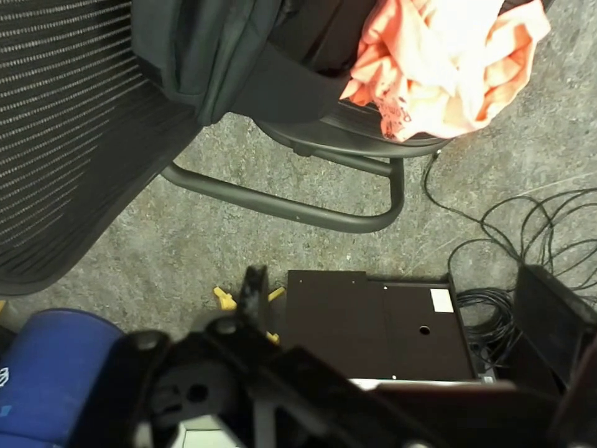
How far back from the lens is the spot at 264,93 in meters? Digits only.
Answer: 0.39
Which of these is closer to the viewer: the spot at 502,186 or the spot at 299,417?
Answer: spot at 299,417
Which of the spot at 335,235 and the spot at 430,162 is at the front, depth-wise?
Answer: spot at 430,162
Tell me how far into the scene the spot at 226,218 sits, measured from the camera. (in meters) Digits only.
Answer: 1.55
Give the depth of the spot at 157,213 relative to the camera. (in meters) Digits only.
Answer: 1.56
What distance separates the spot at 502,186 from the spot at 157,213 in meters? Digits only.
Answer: 1.12
